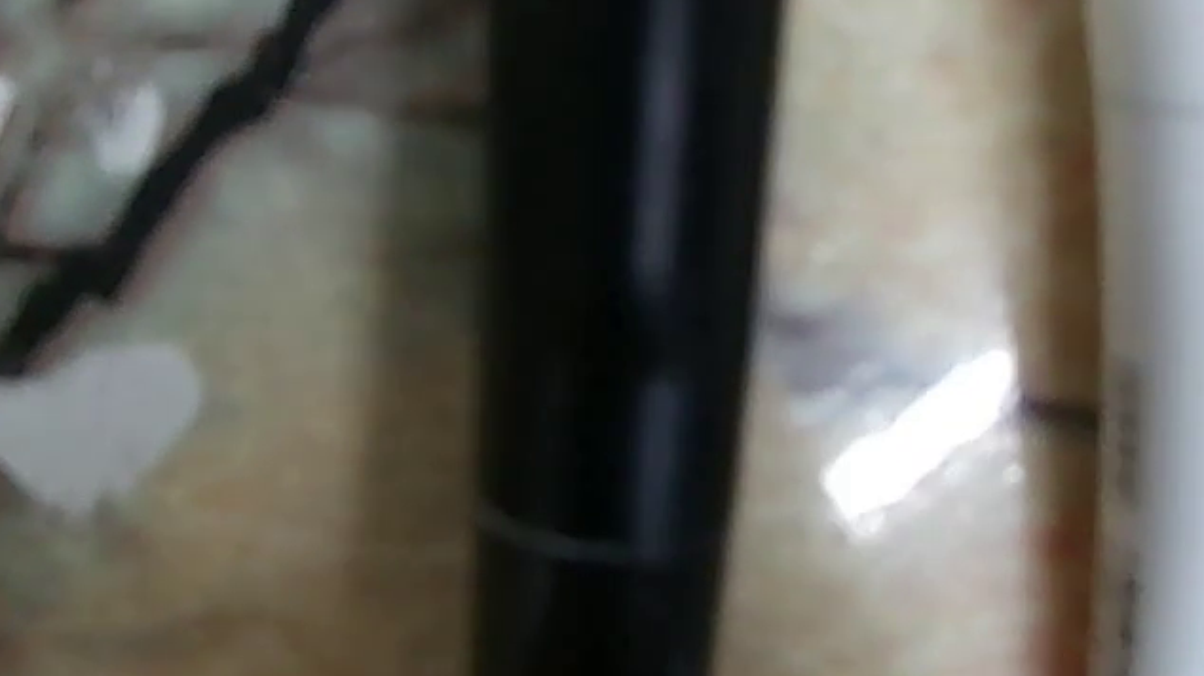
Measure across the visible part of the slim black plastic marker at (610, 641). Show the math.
Real size ~ 1.3 cm
Edges: (472, 635), (715, 647)
Apparent size = sqrt((715 - 472)**2 + (647 - 635)**2) = 243 px
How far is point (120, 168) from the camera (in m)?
0.070
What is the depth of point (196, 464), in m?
0.076
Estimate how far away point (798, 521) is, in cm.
8.0
